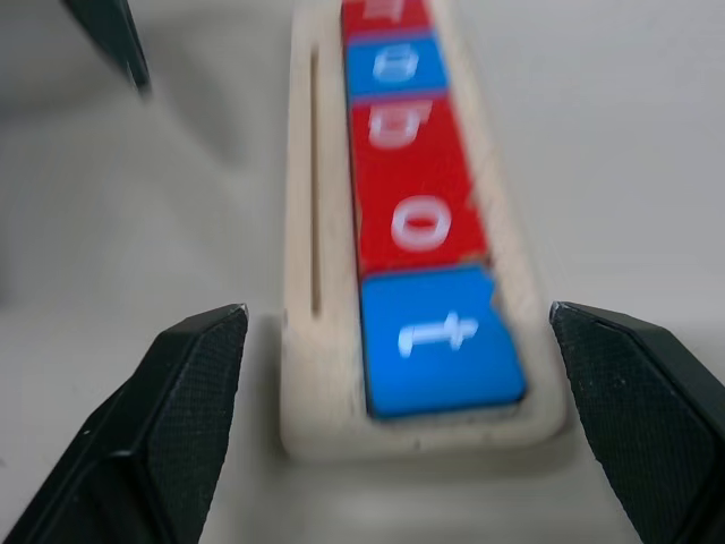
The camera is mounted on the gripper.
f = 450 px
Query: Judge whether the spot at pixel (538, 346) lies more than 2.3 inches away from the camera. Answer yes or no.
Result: Yes.
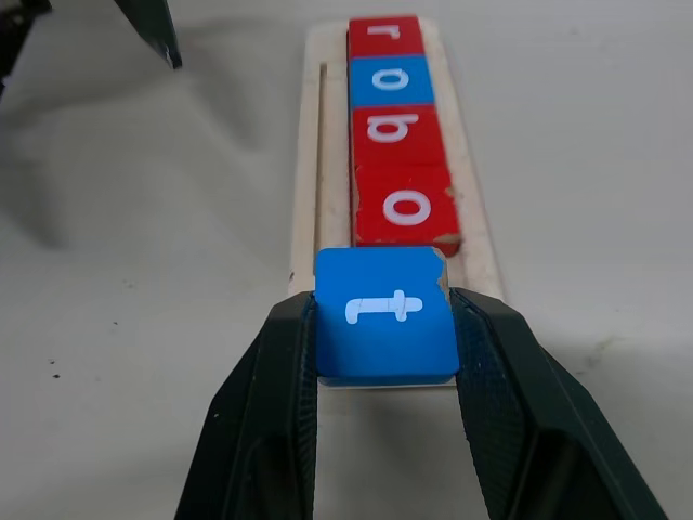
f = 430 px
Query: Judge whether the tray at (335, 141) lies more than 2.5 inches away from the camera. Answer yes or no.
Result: Yes.
